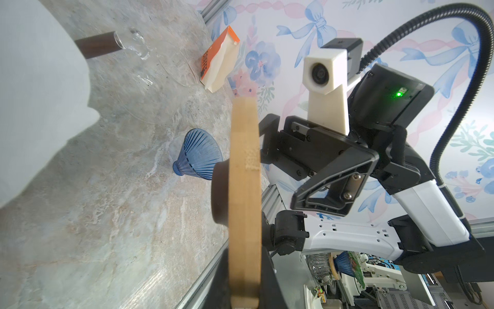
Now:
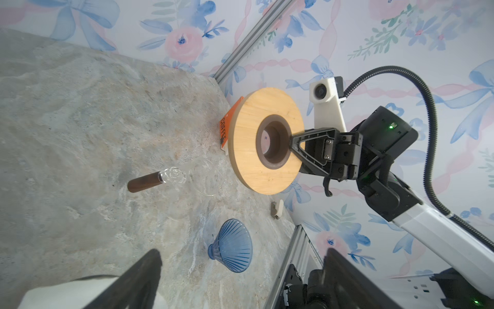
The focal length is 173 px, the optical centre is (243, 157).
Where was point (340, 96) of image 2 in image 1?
moved
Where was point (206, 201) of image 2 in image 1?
[177, 119]
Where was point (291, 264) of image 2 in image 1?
[262, 212]
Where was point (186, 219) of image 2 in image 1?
[150, 124]
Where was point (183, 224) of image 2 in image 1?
[146, 128]
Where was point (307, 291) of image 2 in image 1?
[275, 227]
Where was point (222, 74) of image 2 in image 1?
[210, 12]
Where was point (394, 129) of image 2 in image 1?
moved
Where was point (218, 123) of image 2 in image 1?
[200, 56]
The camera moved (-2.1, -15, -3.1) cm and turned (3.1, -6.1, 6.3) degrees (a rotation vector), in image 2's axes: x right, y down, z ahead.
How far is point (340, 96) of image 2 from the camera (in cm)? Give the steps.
In image 1: it moved, so can't triangulate
Depth ≈ 26.7 cm
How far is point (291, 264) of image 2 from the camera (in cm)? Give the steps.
In image 1: (262, 212)
Lens distortion: small, but non-square pixels can throw off triangulation
Depth ≈ 58.4 cm
